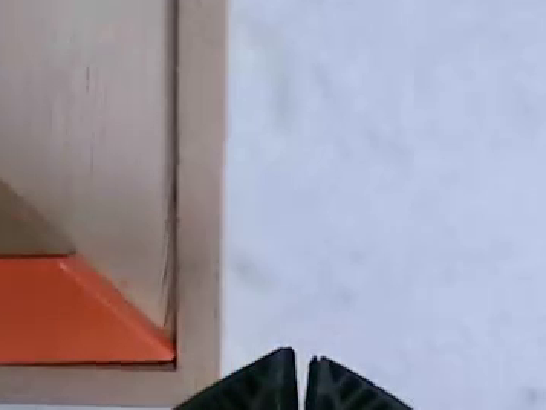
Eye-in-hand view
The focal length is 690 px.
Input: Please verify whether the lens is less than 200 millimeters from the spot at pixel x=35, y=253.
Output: Yes.
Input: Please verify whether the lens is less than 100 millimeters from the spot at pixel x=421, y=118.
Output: No.
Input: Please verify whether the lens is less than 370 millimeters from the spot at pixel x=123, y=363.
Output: Yes.
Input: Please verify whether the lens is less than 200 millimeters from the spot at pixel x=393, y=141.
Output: Yes.
